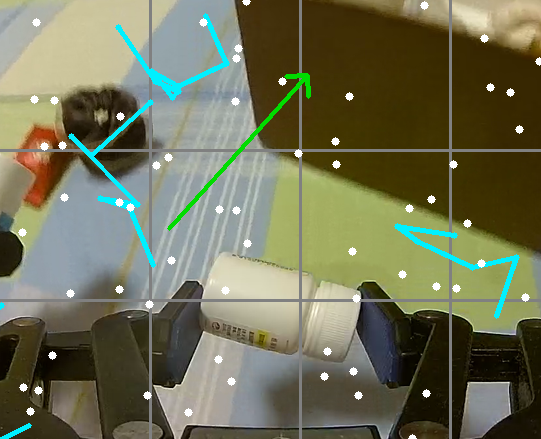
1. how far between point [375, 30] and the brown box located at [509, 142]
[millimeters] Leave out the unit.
79
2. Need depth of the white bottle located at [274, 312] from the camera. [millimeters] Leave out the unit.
128
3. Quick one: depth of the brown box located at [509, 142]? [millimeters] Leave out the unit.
200
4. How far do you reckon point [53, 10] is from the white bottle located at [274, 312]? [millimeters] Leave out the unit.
509
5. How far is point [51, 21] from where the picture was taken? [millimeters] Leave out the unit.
470
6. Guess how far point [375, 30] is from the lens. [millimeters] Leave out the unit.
199
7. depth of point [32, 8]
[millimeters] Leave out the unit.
499
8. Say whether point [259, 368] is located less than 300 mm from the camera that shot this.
yes
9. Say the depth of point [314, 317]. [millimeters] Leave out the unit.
129
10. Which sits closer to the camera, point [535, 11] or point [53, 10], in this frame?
point [535, 11]
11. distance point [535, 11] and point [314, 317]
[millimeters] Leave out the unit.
292
